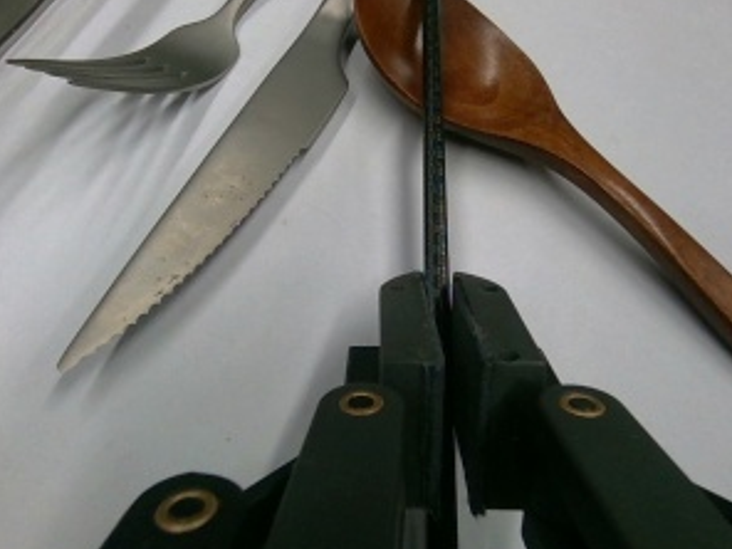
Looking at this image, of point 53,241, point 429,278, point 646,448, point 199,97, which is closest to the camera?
point 646,448

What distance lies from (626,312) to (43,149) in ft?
0.48

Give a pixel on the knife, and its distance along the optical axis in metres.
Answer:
(226, 174), 0.133 metres

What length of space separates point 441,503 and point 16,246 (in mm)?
109

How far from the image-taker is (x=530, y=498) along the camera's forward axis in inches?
2.81

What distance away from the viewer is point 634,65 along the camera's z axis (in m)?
0.16

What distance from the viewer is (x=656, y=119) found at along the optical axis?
0.15 metres

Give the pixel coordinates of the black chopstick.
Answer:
(434,137)

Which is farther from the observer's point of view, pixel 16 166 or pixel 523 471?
pixel 16 166

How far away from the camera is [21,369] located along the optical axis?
11.1 centimetres

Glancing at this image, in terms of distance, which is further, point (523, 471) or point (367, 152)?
point (367, 152)

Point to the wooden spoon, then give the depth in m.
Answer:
[557,139], 0.129 m

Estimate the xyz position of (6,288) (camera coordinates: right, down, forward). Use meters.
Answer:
(-0.078, 0.003, 0.119)

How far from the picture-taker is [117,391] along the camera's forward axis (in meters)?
0.11

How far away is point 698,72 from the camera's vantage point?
162mm

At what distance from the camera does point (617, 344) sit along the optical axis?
11.7 centimetres

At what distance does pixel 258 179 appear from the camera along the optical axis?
132 mm

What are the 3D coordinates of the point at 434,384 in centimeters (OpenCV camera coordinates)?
(1.0, 1.6, 7.5)

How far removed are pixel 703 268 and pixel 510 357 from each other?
70 millimetres

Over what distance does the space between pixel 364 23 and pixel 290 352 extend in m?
0.08
